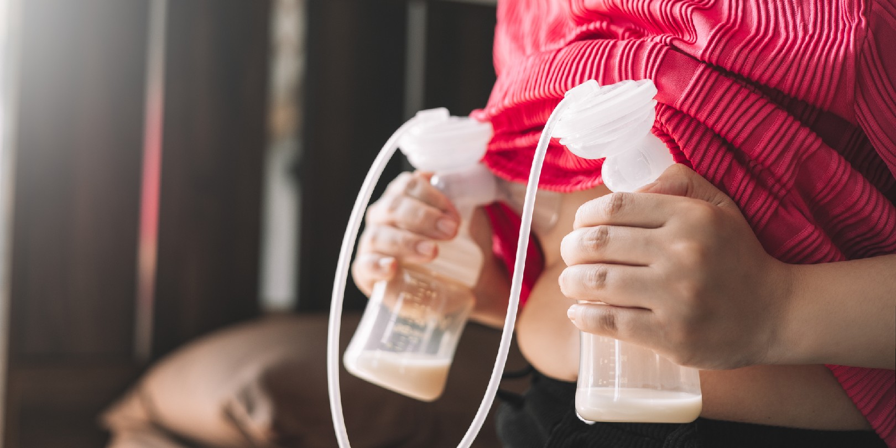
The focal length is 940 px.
Q1. Before I go further, how long is the clear plastic bottle @ (628, 171)? A rough figure will do. Spell it out.
A1. Eighteen centimetres.

Q2. Grasp planning: width of the pump connector @ (615, 131)? A rough figure will do. Spell it out.
A2. Six centimetres.

Q3. Estimate the distance from the camera to the pump connector @ (615, 131). A rough figure will do. Spell it out.
A3. Forty-seven centimetres.

